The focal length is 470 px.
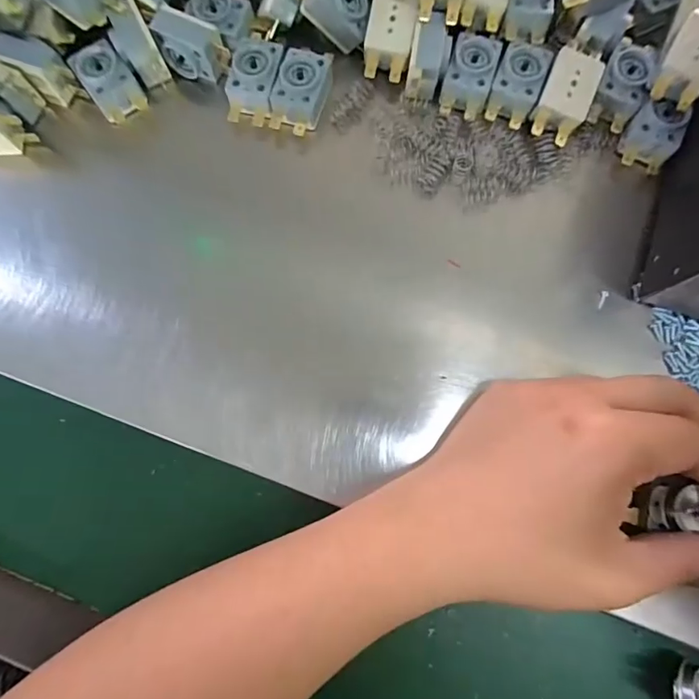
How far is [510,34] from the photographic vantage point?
0.28 m

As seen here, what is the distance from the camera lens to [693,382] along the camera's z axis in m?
0.24

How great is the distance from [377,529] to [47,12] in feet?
1.12

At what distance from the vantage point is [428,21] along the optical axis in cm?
26.4

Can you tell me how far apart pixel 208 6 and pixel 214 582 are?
317 mm

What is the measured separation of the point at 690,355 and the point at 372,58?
0.24m

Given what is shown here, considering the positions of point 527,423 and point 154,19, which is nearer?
point 527,423

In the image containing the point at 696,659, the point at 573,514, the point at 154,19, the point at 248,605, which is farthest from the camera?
the point at 154,19

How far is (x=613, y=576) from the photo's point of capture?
0.18m

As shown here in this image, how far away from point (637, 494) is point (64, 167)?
0.38 meters

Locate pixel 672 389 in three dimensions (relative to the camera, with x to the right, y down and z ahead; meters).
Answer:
(0.132, 0.016, 0.191)

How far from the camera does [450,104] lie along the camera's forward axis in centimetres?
27.6

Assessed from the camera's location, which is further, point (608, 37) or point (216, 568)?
point (608, 37)

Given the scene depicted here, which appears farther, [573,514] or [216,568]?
[216,568]

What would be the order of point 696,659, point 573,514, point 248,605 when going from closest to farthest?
point 573,514, point 248,605, point 696,659

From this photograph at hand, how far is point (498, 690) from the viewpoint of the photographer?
24.3 cm

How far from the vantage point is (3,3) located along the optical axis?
9.85 inches

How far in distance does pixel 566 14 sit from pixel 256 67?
7.25 inches

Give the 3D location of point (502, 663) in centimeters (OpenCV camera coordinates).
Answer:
(8.0, 16.5, 24.5)

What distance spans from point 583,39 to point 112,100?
27.4 cm

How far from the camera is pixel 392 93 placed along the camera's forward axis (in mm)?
288

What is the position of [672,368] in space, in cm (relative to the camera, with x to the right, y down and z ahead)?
(17.2, 1.0, 24.9)

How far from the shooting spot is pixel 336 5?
0.866 feet
